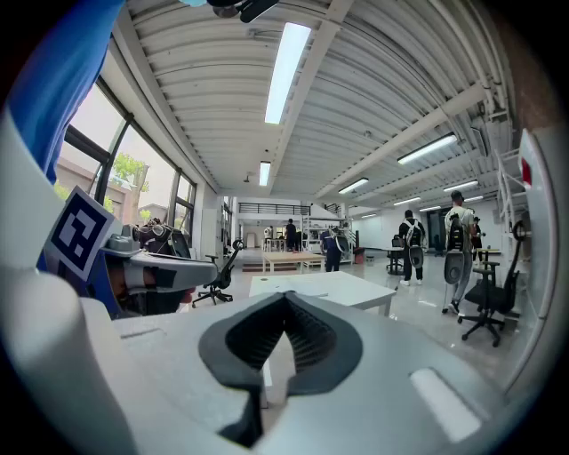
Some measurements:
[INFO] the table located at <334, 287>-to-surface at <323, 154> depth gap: 6.0 feet.
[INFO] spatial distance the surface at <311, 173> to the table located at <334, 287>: 11.2 feet.
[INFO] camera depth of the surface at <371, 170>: 10.2 feet.
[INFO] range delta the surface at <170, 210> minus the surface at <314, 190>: -8.5 feet.
